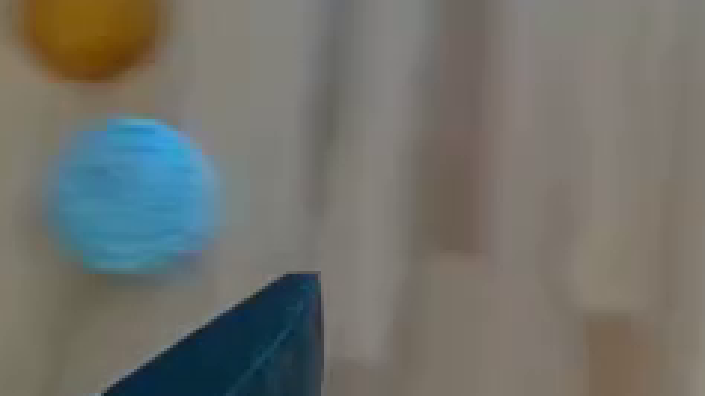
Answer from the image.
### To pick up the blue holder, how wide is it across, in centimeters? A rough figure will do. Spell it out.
seven centimetres

